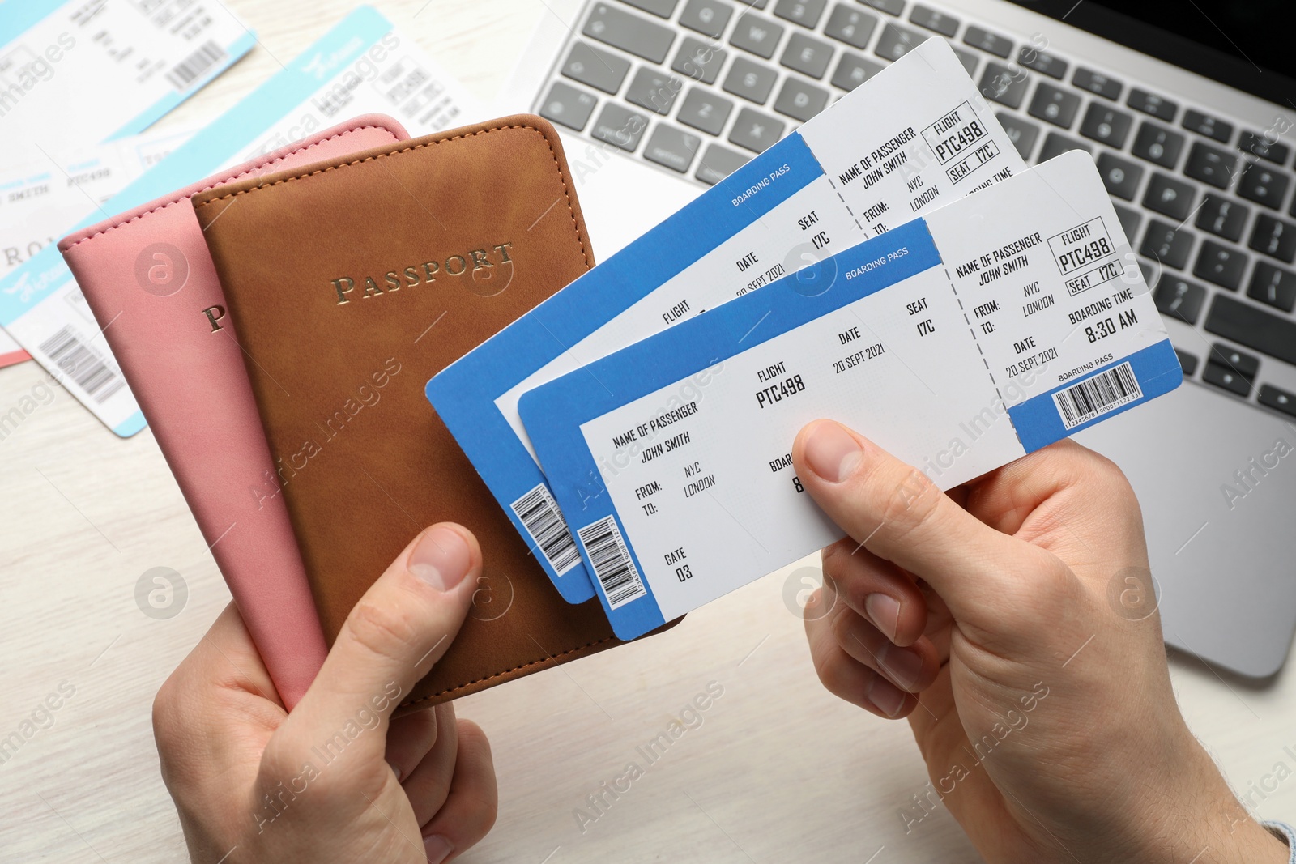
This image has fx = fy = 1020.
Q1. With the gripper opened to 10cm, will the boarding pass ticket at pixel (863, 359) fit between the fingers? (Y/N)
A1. Y

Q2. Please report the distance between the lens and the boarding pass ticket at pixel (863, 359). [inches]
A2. 10.6in

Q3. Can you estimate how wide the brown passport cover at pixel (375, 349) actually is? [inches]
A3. 3.8in

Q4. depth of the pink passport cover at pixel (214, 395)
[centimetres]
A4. 28.1cm

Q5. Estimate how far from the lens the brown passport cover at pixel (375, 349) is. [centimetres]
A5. 27.3cm

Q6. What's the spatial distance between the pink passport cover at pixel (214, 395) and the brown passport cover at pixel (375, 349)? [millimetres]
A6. 48mm

